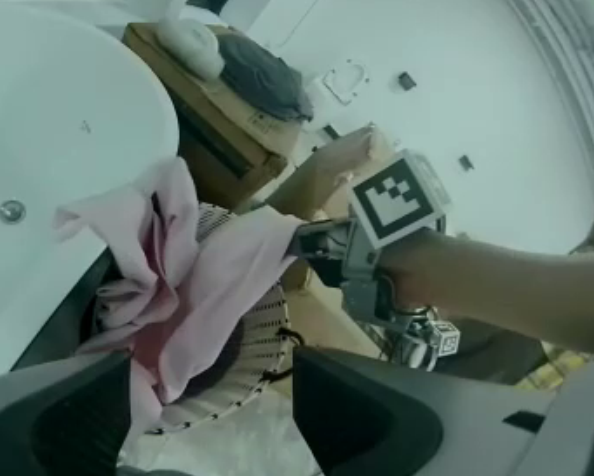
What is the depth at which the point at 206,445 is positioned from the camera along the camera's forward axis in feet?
2.150

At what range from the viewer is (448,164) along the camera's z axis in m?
3.140

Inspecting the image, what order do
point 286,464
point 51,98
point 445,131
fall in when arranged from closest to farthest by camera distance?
point 51,98 → point 286,464 → point 445,131

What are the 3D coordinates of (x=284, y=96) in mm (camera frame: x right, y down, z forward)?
(-17, -386, 682)

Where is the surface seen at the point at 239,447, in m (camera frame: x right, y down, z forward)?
(-0.140, 0.685, 0.730)

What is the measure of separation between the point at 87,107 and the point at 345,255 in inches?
23.73

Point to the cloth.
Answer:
(173,299)

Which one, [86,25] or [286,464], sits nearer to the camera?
[86,25]

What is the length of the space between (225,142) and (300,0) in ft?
6.958

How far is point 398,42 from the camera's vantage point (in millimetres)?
2376

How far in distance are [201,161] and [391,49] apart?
9.254 feet

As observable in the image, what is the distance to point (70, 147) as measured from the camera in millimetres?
448

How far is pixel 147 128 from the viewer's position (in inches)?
16.07

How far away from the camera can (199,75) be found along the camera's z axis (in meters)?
0.497

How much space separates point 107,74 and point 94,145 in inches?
6.53

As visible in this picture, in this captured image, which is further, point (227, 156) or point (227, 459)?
point (227, 459)

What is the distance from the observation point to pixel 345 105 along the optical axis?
2.796 metres

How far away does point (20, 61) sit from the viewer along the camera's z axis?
0.932 ft
